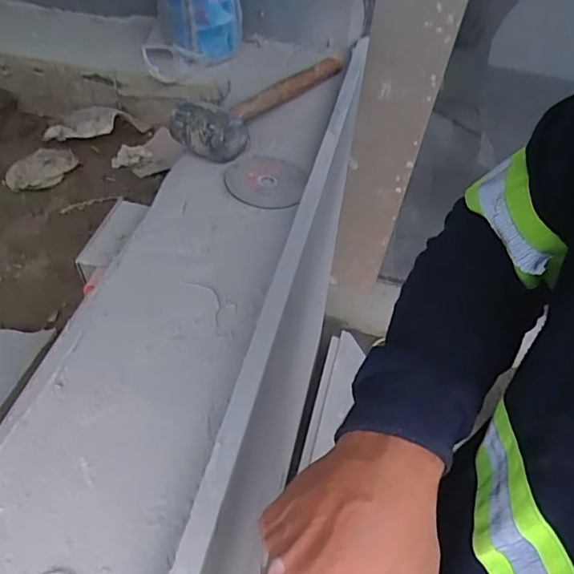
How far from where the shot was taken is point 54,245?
746mm

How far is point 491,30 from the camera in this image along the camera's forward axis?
1.090m

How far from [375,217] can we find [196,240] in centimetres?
89.4

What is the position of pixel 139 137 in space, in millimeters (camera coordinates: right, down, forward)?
(-261, -264, 913)

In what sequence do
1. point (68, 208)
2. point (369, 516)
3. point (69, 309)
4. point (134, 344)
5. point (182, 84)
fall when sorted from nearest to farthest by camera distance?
point (369, 516)
point (134, 344)
point (69, 309)
point (68, 208)
point (182, 84)

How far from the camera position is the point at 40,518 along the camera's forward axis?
36.6 cm

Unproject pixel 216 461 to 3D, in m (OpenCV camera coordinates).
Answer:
(-0.050, 0.123, 0.366)

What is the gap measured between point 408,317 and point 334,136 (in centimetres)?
41.3

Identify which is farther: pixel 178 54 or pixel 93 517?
pixel 178 54

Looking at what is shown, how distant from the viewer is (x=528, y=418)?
258 millimetres

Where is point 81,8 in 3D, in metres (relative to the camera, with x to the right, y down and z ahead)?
(-0.393, -0.533, 0.991)

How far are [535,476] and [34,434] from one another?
1.166 ft

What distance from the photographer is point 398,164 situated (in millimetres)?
1296

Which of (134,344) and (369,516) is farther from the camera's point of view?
(134,344)

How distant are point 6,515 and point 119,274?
9.51 inches

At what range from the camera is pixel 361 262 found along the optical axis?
151.0 centimetres

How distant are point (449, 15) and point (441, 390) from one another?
102.0 cm

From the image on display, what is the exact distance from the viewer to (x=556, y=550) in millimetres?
235

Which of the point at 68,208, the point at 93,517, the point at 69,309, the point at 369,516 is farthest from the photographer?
the point at 68,208

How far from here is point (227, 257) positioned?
1.844 feet

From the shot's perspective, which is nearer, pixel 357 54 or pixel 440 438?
pixel 440 438

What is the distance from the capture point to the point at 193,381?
449 mm

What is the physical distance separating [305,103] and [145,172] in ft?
0.957
